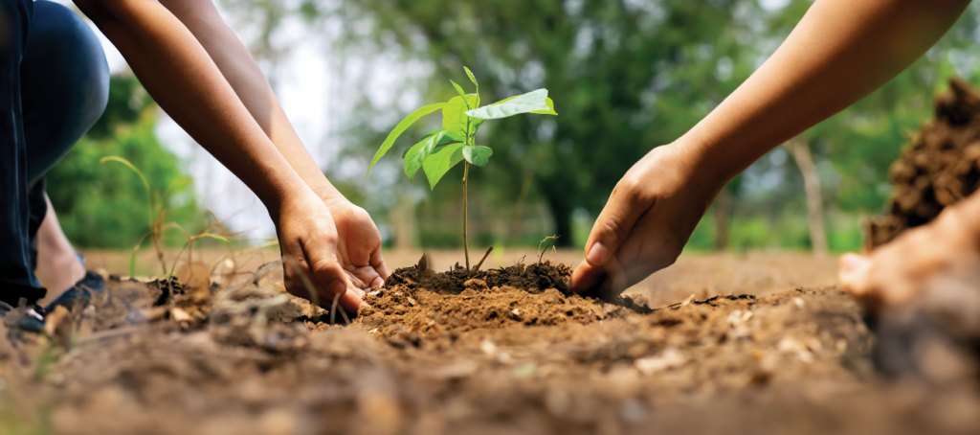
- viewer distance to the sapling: 0.633 m.
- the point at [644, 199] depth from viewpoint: 0.597 m.
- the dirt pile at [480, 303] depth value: 0.568 m.
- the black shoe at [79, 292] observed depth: 0.716 m.
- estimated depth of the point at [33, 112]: 0.750 m.
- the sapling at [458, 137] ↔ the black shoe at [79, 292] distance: 0.486 m.
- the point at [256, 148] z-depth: 0.614 m.
